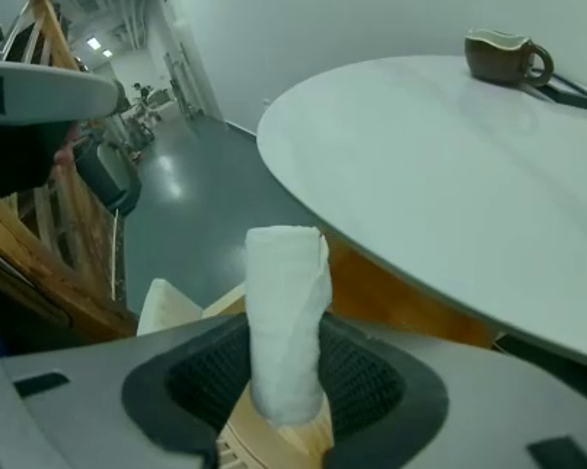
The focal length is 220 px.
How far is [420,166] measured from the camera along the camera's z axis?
4.80 inches

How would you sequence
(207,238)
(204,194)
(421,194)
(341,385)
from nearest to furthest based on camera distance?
(341,385), (421,194), (207,238), (204,194)

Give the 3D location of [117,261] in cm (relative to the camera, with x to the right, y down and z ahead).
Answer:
(-105.1, 18.6, 110.7)

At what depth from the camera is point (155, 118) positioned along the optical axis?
10.601 feet

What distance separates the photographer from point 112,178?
1.30 meters

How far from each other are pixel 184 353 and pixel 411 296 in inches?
11.93

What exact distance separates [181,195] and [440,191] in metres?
1.78

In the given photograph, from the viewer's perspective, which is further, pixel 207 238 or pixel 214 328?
pixel 207 238

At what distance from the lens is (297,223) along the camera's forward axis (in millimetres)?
1172

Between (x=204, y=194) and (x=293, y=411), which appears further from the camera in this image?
(x=204, y=194)

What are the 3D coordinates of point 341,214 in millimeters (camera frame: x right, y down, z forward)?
(25, -10, 111)

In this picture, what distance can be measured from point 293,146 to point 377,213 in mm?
99

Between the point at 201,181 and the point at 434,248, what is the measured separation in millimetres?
1814

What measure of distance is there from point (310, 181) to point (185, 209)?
5.053 feet

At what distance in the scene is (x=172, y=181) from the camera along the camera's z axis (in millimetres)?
1766

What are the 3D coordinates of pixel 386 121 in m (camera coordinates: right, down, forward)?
(0.083, -0.097, 0.169)

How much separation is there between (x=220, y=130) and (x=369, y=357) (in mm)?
2710

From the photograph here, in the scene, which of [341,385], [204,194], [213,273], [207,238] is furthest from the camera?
[204,194]

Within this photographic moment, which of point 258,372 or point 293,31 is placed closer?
point 258,372

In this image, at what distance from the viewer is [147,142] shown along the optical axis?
2708mm

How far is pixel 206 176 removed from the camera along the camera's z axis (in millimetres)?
1687

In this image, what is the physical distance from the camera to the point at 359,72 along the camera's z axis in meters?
0.30

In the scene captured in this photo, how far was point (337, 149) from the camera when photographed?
0.503ft
